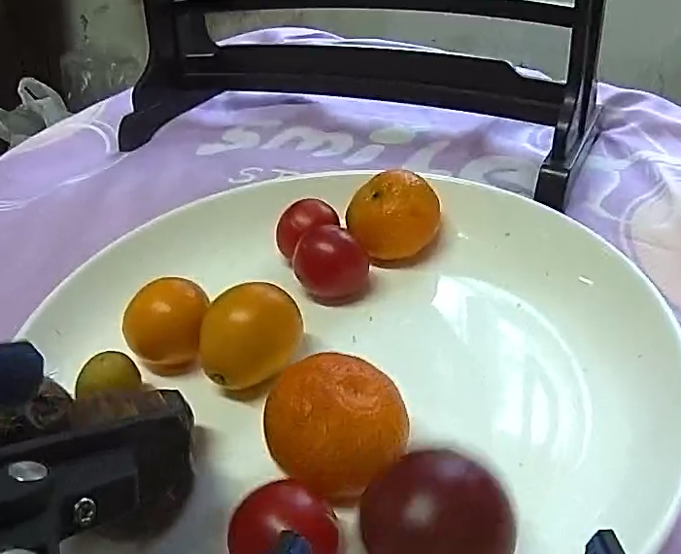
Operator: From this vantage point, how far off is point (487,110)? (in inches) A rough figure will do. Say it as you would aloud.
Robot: Fifteen inches.
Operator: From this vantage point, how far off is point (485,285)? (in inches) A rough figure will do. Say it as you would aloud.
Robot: Ten inches.
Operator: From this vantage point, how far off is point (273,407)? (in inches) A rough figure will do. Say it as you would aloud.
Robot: Seven inches.
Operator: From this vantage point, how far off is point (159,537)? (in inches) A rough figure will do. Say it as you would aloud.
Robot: Seven inches.
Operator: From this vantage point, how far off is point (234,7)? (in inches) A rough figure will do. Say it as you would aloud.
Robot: Eighteen inches.
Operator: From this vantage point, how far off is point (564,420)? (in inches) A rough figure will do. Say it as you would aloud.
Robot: Eight inches.
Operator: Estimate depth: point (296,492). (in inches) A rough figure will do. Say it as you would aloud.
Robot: Six inches.
